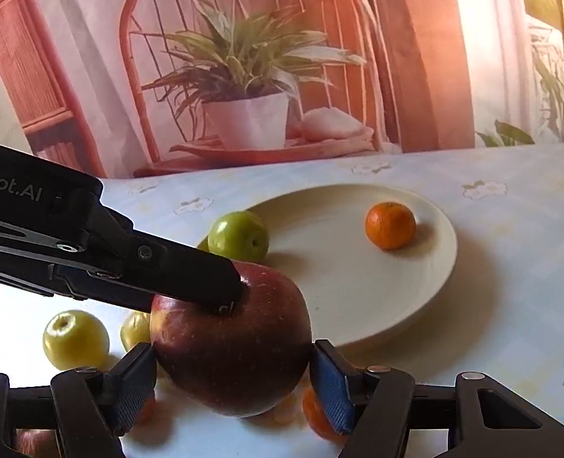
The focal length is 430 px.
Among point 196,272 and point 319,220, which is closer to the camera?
point 196,272

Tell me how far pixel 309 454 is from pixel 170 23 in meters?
0.614

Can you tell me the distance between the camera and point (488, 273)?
273mm

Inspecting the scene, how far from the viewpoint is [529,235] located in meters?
0.298

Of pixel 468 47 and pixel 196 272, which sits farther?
pixel 468 47

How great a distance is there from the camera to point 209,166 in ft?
2.365

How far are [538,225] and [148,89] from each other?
60.7 centimetres

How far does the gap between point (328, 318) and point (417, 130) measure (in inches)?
16.26

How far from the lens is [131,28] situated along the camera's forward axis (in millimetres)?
615

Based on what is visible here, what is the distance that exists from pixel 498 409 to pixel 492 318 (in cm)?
18.0

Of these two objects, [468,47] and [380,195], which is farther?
[468,47]

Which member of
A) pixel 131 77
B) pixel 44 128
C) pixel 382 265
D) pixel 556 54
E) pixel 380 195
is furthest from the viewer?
pixel 44 128

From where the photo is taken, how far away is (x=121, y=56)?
65.1 cm

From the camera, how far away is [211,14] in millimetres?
572

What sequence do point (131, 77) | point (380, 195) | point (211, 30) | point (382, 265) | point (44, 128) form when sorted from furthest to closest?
point (44, 128) → point (131, 77) → point (211, 30) → point (380, 195) → point (382, 265)

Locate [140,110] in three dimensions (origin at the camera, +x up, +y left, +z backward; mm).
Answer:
(207, 239, -702)

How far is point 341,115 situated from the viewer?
1.982 feet

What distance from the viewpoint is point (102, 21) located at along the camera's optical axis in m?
0.620

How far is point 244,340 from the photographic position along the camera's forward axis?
0.119 metres

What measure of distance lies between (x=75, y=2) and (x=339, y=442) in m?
0.746

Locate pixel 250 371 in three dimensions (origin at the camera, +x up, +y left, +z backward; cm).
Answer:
(-4.0, 0.8, -11.9)

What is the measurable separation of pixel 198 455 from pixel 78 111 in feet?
2.367

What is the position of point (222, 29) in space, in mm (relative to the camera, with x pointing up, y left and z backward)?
(291, 79, -581)
